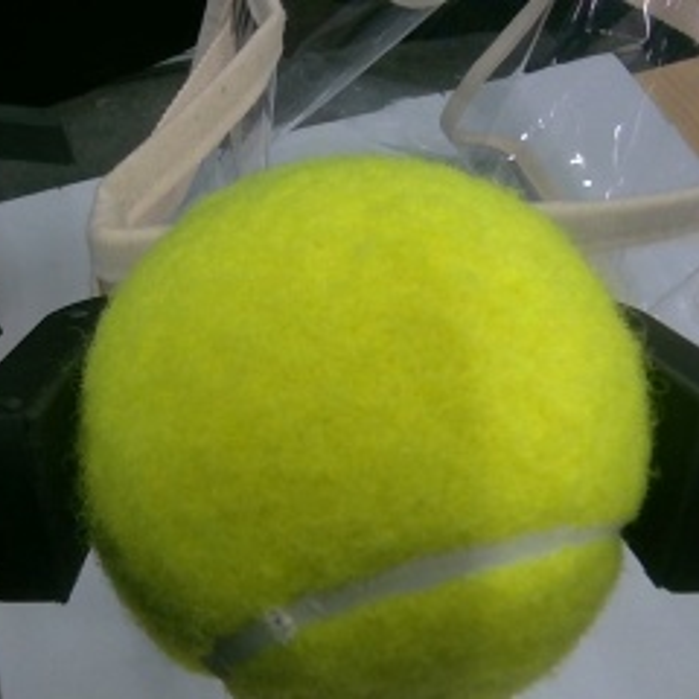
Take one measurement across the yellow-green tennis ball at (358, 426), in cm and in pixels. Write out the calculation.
True span ~ 6.4 cm
Edges: (80, 426), (650, 426)
Span in the image = 650 - 80 = 570 px
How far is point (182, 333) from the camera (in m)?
0.063
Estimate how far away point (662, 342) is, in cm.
8.6
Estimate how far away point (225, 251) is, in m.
0.065
